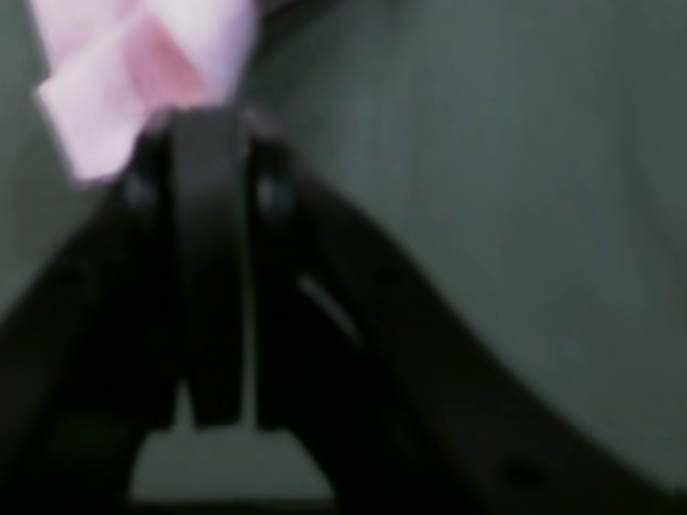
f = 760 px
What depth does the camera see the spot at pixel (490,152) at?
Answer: About 23.5 cm.
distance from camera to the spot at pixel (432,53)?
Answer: About 23.4 cm.
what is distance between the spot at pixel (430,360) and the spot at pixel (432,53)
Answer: About 17.7 cm.
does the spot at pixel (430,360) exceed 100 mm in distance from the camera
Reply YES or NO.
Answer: NO.
